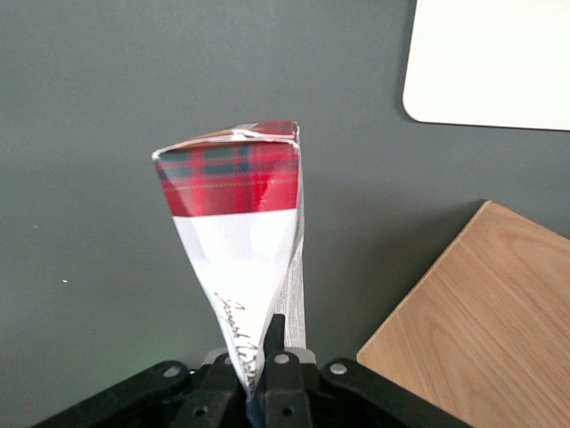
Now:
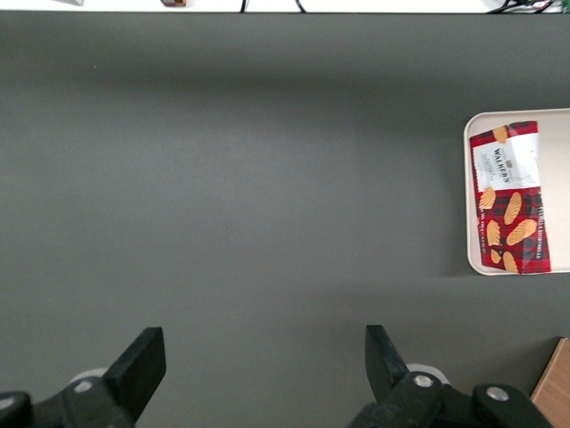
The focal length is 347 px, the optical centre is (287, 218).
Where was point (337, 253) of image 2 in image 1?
[253, 81]
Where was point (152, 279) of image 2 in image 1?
[38, 95]
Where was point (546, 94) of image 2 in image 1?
out of view
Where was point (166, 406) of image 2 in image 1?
[70, 235]
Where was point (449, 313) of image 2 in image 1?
[372, 164]
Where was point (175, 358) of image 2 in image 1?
[74, 188]
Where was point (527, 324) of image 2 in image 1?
[454, 183]
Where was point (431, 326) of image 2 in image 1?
[350, 176]
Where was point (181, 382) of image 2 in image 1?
[83, 212]
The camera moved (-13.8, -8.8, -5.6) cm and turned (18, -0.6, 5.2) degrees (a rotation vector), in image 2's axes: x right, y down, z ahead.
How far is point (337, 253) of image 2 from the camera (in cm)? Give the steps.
In image 1: (253, 81)
Lens distortion: small
Without the rotation = (253, 81) rotated by (-18, 0.6, -5.2) degrees = (252, 200)
Parallax in x = 252 - 337 = -85 px
Pixels from centre = 252 - 287 = -35 px
Depth = (focal length * move right - pixels from centre * move ahead) / parallax = (347 * (-13.8) - (-35) * (-5.6)) / (-85) = (-4788.6 - 196) / (-85) = -4984.6 / (-85) = 58.6 cm
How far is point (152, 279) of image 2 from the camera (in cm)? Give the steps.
In image 1: (38, 95)
Lens distortion: small
Without the rotation = (38, 95) rotated by (-18, 0.6, -5.2) degrees = (50, 230)
Parallax in x = 50 - 152 = -102 px
Pixels from centre = 50 - 287 = -237 px
Depth = (focal length * move right - pixels from centre * move ahead) / parallax = (347 * (-13.8) - (-237) * (-5.6)) / (-102) = (-4788.6 - 1327.2) / (-102) = -6115.8 / (-102) = 60.0 cm
